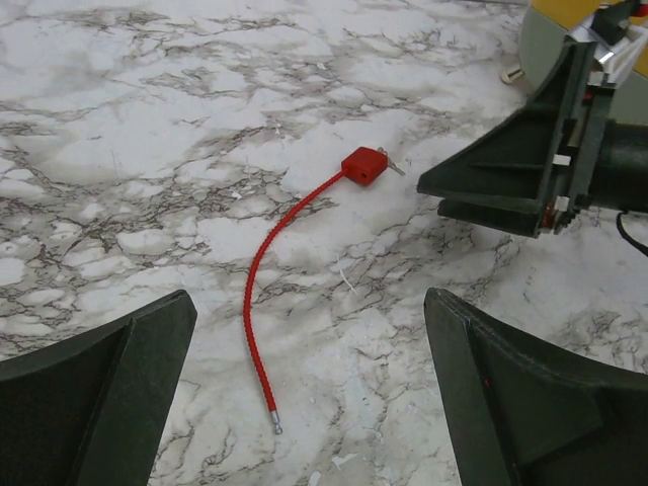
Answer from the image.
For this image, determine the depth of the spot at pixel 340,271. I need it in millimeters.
337 mm

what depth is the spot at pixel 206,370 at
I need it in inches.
10.8 in

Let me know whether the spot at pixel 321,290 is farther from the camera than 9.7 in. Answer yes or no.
yes

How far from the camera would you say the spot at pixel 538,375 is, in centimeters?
7.2 cm

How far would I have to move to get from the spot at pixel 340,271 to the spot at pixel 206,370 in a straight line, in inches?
5.2 in

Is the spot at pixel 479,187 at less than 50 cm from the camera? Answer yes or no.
yes

